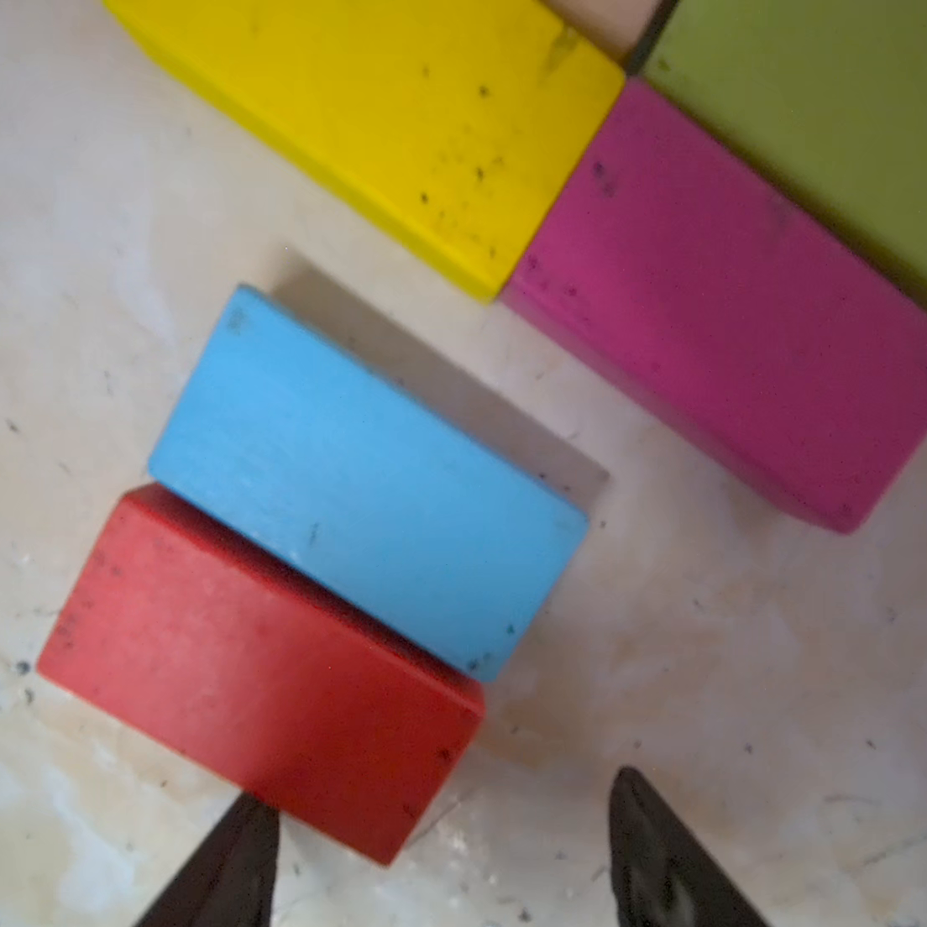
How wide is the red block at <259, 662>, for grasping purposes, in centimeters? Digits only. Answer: 3.0
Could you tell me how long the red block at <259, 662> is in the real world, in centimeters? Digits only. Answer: 5.8
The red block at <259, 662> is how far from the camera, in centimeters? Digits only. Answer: 8.0
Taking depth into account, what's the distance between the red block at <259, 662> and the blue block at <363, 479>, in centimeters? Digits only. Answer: 2.9
